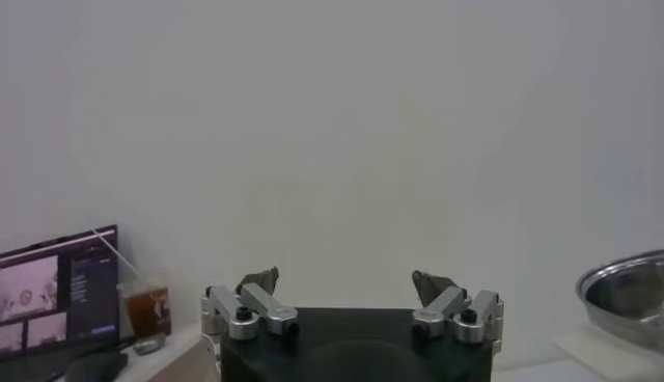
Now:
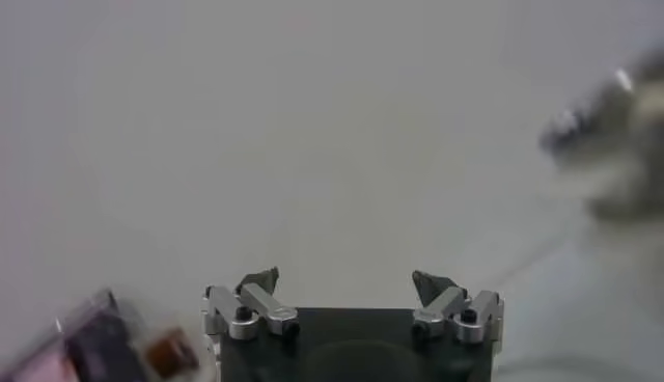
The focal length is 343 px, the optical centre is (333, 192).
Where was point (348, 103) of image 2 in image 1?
[406, 152]
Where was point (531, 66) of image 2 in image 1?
[592, 193]
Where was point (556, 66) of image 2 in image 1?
[616, 203]
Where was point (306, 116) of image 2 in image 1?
[363, 148]
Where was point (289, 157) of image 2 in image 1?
[332, 178]
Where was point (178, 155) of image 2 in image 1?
[232, 131]
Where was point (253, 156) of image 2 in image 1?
[299, 162]
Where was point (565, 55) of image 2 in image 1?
[630, 197]
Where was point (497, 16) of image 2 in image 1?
[580, 132]
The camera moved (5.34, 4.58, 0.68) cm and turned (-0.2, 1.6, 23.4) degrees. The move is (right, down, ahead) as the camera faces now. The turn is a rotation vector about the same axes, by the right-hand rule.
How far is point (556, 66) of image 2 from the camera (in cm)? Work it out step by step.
Same point in image 1: (616, 203)
Lens distortion: small
Without the rotation = (616, 203) rotated by (0.2, -1.6, -23.4) degrees = (582, 93)
Disparity in y = 93 - 66 = 27 px
Pixels from centre = 93 - 192 = -99 px
Depth = (focal length * move down - pixels from centre * move ahead) / disparity = (343 * 4.58 - (-99) * 0.68) / 27 = (1570.94 - (-67.32)) / 27 = 1638.26 / 27 = 60.7 cm
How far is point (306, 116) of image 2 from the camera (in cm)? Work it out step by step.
Same point in image 1: (363, 148)
Lens distortion: small
Without the rotation = (363, 148) rotated by (0.2, -1.6, -23.4) degrees = (333, 141)
Disparity in x = 333 - 306 = 27 px
Pixels from centre = 333 - 333 = 0 px
Depth = (focal length * move right - pixels from centre * move ahead) / disparity = (343 * 5.34 - 0 * 0.68) / 27 = (1831.62 - 0) / 27 = 1831.62 / 27 = 67.8 cm
